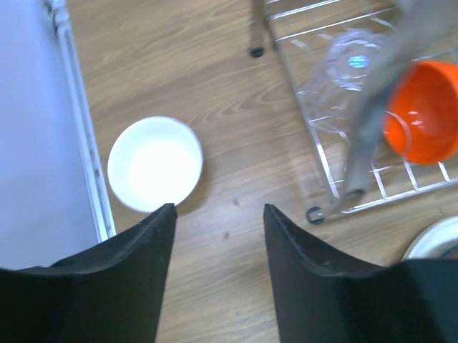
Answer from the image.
Question: How far off are the gripper fingertips from the white bowl at [156, 157], in meters? Answer in JSON.
Answer: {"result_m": 0.262}

Question: How far off are the gripper fingertips from the orange bowl at [420, 130], in meters? Answer in JSON.
Answer: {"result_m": 0.299}

